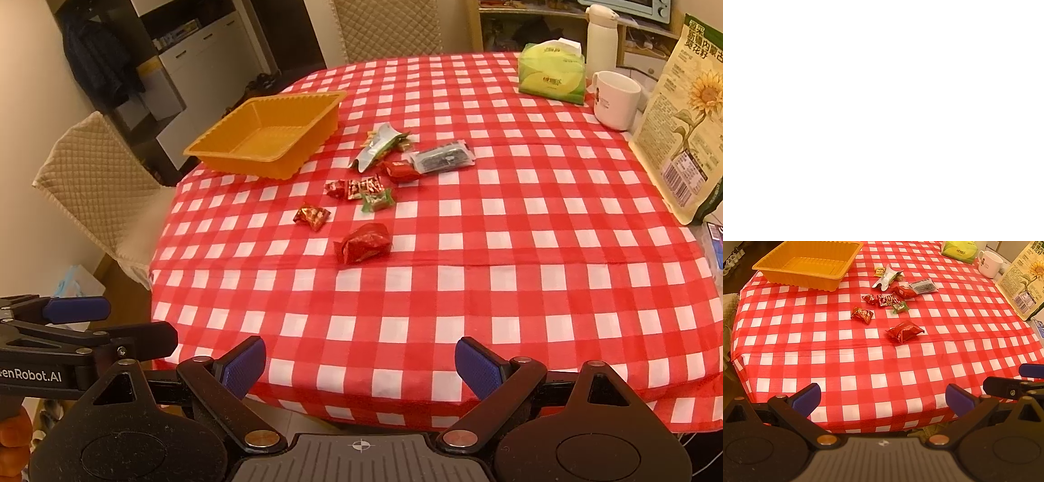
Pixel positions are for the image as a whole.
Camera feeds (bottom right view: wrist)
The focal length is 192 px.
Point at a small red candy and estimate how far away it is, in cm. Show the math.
Location: (862, 315)
Edges: (852, 311), (871, 318)
Size in the image = √((871 - 852)² + (318 - 311)²) = 20 px
Physical size ≈ 4.6 cm
Depth = focal length · physical size / size in the image = 192 · 4.6 / 20 = 44.2 cm
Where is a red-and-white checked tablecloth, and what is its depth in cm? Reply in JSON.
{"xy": [888, 371], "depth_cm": 35.3}
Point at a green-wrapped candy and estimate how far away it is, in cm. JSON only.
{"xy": [900, 307], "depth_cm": 44.1}
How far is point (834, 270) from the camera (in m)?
0.522
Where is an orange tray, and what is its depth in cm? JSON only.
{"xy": [806, 264], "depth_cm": 53.5}
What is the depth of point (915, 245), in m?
0.696
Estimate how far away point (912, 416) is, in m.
0.318
